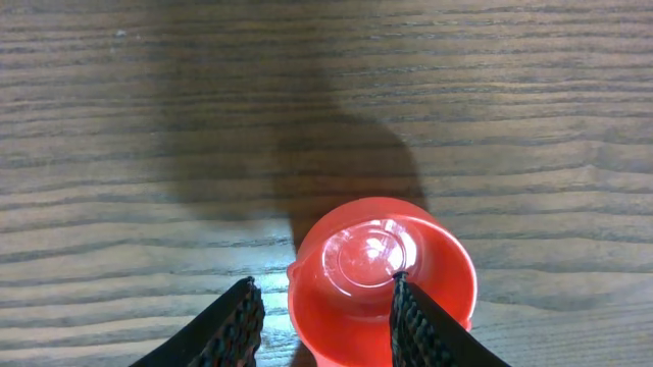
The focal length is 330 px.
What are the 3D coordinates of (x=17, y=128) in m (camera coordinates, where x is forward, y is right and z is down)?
(0.123, -0.117, -0.021)

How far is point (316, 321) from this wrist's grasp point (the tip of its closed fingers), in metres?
0.03

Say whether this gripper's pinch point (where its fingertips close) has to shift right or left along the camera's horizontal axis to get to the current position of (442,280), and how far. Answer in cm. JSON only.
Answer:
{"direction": "right", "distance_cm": 4.4}

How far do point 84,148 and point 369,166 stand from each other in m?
0.11

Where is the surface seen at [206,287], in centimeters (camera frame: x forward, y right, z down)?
(14.0, -5.2, 4.4)

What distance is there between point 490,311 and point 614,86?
11.2 cm

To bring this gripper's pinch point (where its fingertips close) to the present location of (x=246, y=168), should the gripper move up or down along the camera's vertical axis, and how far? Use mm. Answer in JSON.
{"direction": "up", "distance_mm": 40}

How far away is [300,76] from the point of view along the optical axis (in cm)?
12.8

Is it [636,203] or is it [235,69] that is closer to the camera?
[235,69]

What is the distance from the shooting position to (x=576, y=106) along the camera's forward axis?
0.456 ft

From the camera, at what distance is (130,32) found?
0.12 meters

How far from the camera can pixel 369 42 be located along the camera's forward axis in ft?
0.42

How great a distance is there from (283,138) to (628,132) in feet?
0.49

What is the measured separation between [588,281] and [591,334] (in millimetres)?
29

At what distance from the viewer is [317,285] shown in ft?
0.42

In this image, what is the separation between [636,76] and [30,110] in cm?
24.2

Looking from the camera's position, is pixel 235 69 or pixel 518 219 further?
pixel 518 219

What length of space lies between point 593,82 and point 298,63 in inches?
4.85

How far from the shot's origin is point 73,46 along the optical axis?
119 mm

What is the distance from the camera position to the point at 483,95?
0.443 ft

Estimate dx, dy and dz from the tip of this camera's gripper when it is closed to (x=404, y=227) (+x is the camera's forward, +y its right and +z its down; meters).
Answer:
(0.032, 0.030, -0.017)

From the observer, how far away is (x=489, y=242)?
14.7 cm

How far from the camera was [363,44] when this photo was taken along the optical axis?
0.13 meters

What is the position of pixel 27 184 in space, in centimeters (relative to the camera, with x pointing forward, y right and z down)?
(12.7, -11.7, 0.0)

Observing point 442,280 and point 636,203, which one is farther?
point 636,203
